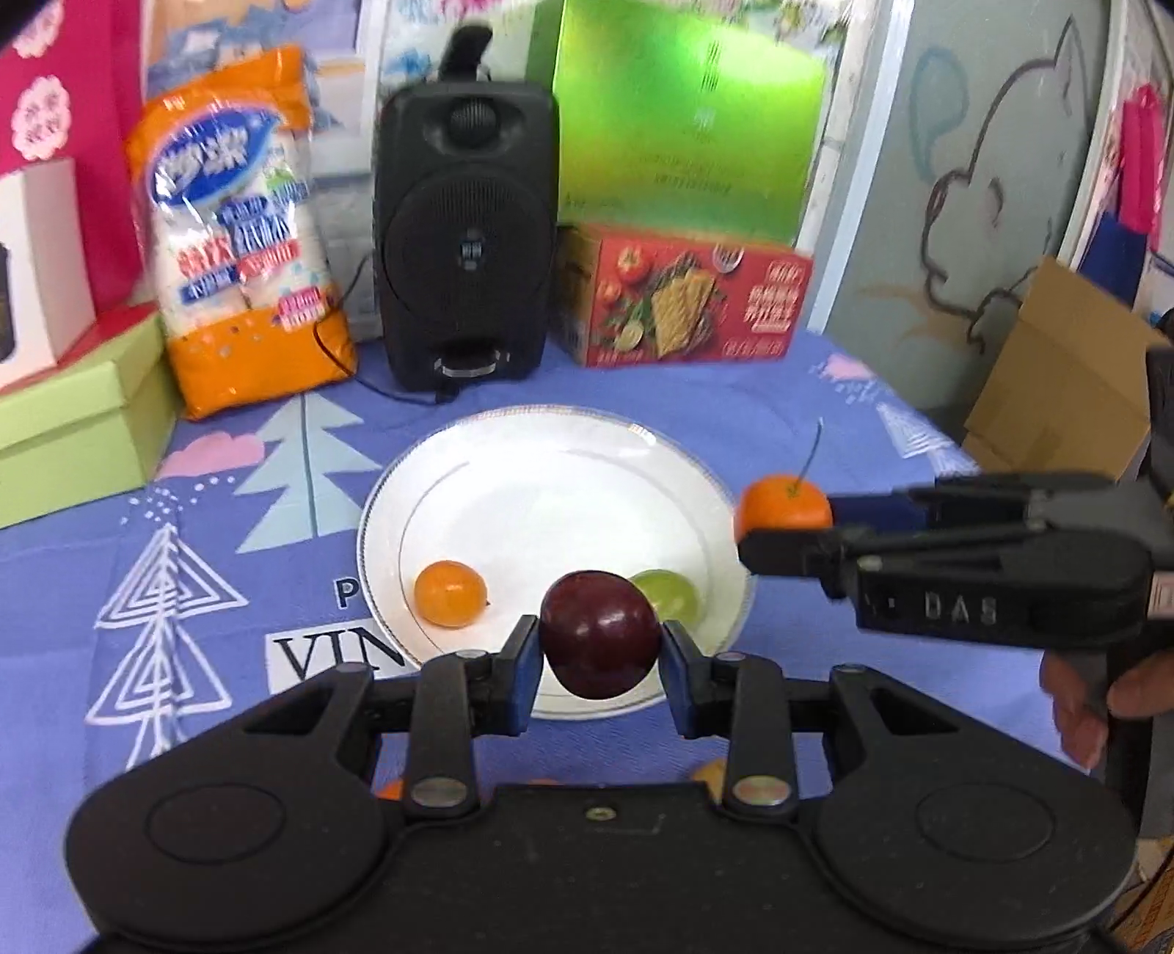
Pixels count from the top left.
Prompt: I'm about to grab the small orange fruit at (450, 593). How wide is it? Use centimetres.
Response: roughly 3.4 centimetres

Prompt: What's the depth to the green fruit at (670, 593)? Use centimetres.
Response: roughly 24.1 centimetres

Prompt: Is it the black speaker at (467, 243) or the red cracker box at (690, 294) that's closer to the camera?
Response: the black speaker

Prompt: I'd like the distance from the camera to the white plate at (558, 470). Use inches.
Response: roughly 13.0 inches

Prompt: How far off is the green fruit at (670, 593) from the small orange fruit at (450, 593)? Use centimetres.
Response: roughly 9.8 centimetres

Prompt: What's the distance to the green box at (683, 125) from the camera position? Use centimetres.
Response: roughly 36.9 centimetres

